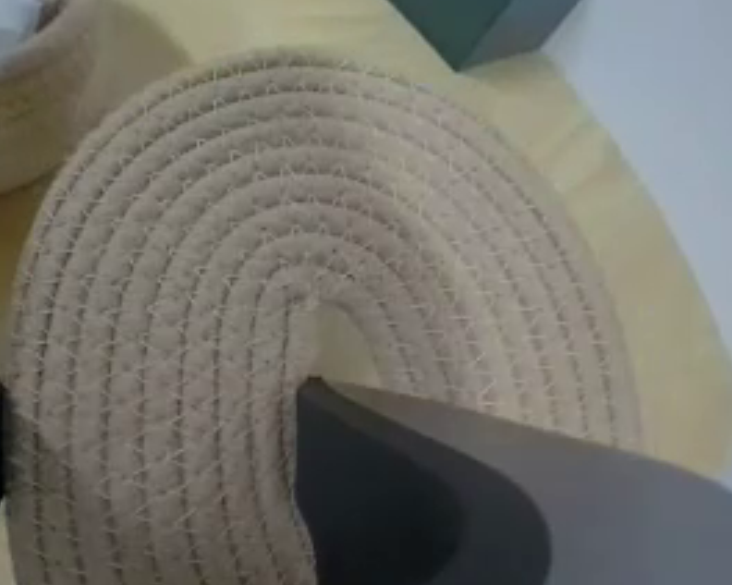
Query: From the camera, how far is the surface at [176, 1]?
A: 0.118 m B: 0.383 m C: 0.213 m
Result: C
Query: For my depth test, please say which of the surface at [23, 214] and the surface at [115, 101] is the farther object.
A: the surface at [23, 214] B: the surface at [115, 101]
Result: B
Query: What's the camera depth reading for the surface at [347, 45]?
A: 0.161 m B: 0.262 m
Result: B
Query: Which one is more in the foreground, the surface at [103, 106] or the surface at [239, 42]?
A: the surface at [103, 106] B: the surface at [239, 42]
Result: A
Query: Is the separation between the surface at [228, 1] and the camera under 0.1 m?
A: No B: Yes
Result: A
